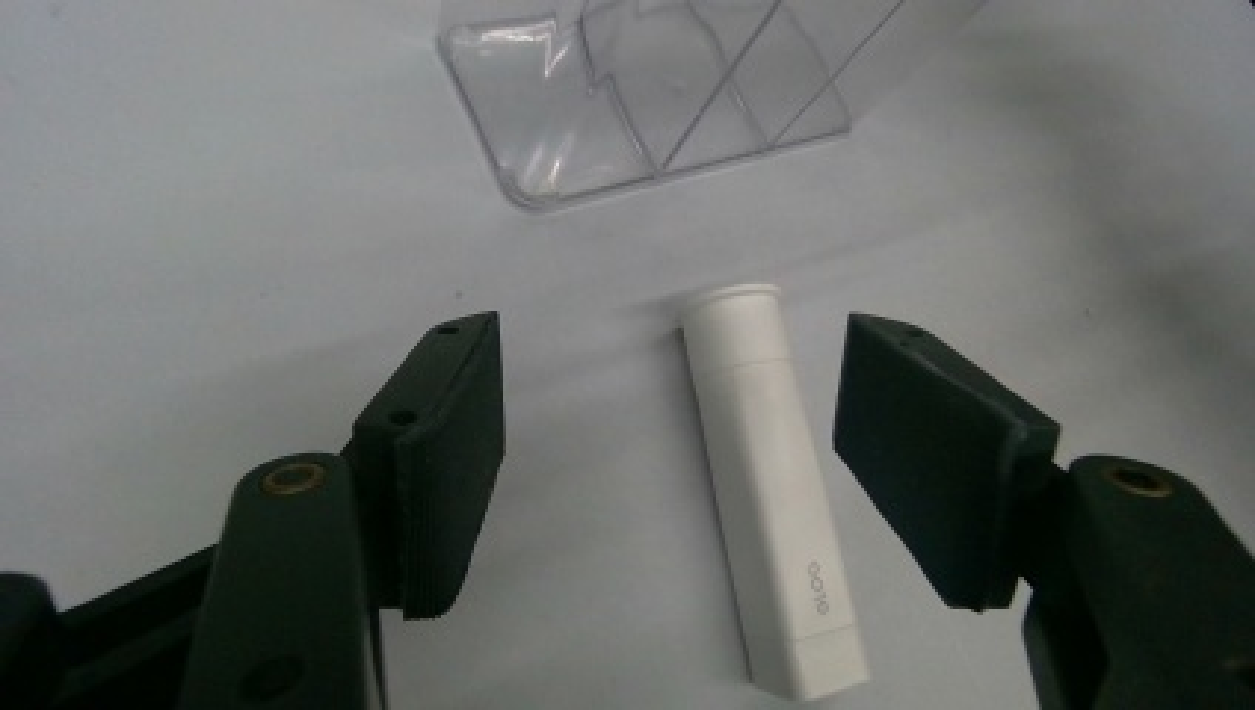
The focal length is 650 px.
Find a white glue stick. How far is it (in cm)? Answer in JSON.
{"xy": [800, 628], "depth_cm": 13.8}
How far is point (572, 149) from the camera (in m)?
0.176
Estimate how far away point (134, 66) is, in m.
0.143
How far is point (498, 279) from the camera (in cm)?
15.6
